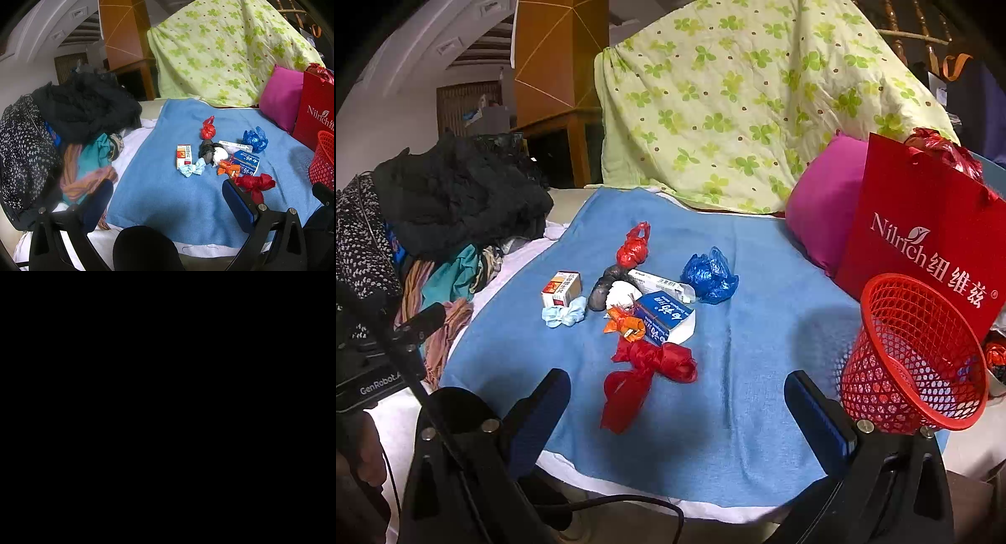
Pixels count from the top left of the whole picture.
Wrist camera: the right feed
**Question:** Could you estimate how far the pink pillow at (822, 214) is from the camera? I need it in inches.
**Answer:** 19.6 inches

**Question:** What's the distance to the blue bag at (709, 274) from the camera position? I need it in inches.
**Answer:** 16.6 inches

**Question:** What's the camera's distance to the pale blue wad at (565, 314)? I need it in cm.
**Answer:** 40.3 centimeters

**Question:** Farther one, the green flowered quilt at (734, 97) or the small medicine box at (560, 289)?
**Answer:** the green flowered quilt

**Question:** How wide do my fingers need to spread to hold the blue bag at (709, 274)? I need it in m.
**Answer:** 0.071 meters

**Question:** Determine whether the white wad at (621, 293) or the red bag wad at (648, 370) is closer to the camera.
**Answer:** the red bag wad

